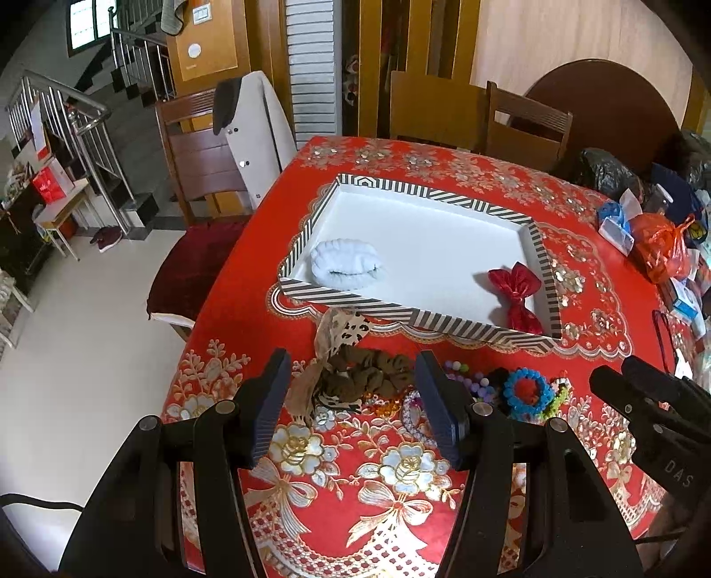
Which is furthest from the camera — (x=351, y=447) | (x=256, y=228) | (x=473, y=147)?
(x=473, y=147)

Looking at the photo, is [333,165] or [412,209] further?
[333,165]

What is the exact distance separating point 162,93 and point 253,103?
2.651 metres

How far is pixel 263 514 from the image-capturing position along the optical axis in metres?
0.173

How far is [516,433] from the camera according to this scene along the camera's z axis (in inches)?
2.64

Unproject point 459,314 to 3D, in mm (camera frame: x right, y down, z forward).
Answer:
(122, 26, 298)

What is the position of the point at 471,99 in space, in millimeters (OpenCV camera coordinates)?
(429, -689, 742)

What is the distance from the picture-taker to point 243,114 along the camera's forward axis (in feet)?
2.188

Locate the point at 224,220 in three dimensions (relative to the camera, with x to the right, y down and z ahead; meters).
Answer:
(-0.464, -0.255, 0.894)

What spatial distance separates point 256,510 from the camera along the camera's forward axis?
0.174 m

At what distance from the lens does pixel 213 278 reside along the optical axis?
734mm

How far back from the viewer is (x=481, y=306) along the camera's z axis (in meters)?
0.305

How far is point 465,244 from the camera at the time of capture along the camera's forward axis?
14.47 inches

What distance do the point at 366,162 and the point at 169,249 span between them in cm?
150.4

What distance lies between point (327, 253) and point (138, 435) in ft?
0.840

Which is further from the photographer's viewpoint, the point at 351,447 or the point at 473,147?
the point at 473,147

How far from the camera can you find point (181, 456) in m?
0.061

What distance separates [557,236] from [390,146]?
0.411 meters

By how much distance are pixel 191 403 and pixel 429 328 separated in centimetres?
26.4

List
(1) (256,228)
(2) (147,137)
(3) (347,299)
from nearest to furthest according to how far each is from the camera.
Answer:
1. (3) (347,299)
2. (1) (256,228)
3. (2) (147,137)

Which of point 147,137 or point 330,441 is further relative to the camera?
point 147,137

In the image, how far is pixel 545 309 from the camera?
28.4 centimetres

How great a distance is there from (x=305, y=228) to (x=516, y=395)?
313mm
